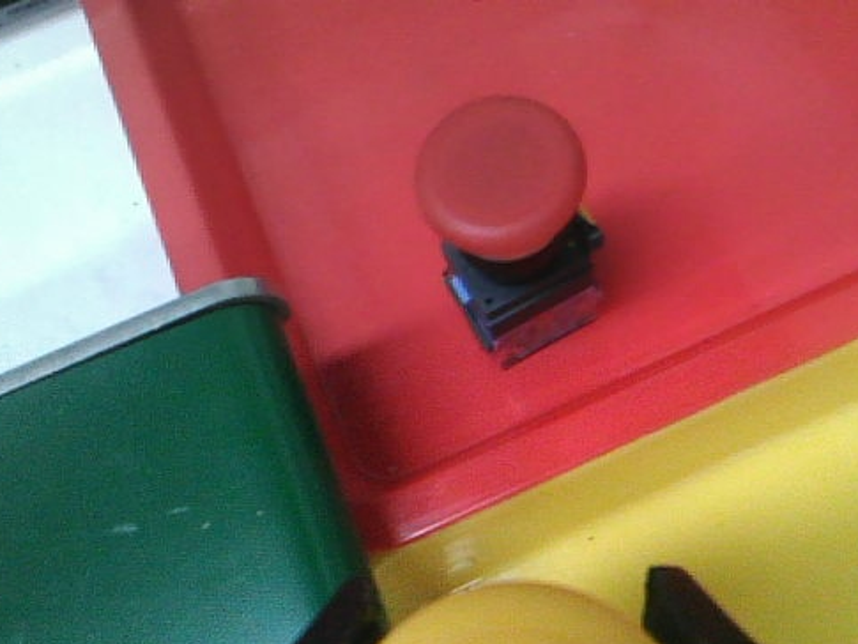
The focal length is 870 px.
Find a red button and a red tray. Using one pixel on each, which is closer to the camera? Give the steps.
Red button: pixel (501, 167), depth ≈ 20.0 cm
Red tray: pixel (812, 168), depth ≈ 27.5 cm
Depths: 20.0 < 27.5
Answer: red button
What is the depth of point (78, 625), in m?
0.180
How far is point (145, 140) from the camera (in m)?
0.261
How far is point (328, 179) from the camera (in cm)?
28.8
